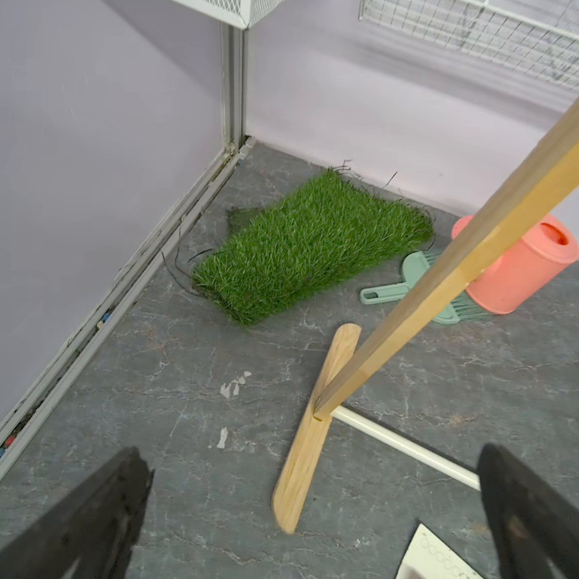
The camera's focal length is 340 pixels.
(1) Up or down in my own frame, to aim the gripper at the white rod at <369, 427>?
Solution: Down
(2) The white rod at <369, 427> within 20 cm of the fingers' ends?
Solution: No
